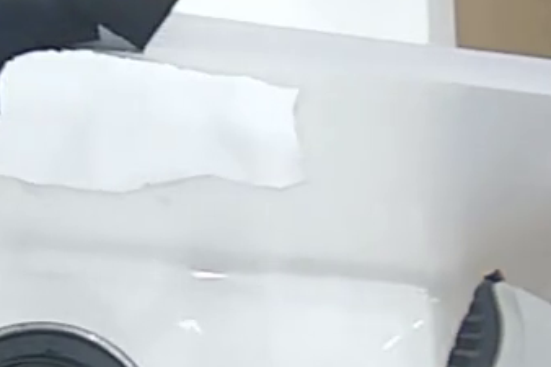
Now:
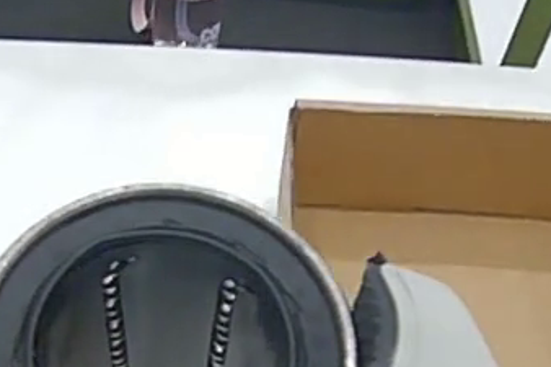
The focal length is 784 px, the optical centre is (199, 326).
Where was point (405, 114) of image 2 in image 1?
out of view
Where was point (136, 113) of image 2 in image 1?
out of view
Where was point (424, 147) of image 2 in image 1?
out of view
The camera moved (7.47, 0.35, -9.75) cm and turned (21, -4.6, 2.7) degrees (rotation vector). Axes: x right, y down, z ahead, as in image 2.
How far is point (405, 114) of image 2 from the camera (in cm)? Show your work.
Match in image 1: out of view, so can't triangulate
Depth ≈ 39.4 cm
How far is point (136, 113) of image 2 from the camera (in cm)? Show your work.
Match in image 1: out of view, so can't triangulate
Depth ≈ 50.1 cm
